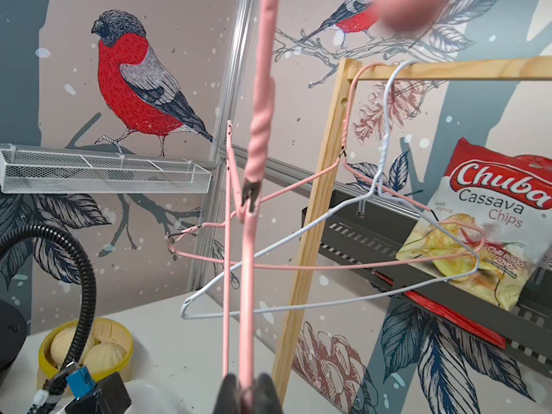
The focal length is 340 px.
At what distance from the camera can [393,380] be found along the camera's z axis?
0.738 metres

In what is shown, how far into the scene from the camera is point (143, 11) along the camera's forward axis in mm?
724

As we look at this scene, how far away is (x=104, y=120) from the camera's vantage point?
0.734 metres

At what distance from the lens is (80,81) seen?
672 millimetres

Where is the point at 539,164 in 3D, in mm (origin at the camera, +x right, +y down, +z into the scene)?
(381, -59, 540)

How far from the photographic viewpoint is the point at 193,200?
997 millimetres

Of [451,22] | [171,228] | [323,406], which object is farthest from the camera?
[171,228]

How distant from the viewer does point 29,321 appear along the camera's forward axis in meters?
0.745

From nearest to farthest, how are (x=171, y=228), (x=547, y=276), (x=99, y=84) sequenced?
(x=547, y=276), (x=99, y=84), (x=171, y=228)

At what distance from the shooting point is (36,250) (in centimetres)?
71.1

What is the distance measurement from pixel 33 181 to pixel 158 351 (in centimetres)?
42.7

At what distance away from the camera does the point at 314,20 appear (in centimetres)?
79.7

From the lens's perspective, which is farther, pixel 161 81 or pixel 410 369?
pixel 161 81

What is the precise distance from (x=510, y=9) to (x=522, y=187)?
0.278m

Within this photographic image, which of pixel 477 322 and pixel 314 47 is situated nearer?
pixel 477 322

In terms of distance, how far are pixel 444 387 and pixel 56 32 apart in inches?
38.42

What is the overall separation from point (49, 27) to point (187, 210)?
537mm

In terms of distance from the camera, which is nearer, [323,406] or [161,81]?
[323,406]

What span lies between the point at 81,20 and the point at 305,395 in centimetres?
86.7

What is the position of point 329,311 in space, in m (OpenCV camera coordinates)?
(0.119, 0.229, 0.825)

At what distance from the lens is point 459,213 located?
55.5 centimetres

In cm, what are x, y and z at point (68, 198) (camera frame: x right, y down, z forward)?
(-47.4, -1.8, 72.9)

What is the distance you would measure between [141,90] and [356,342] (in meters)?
0.731
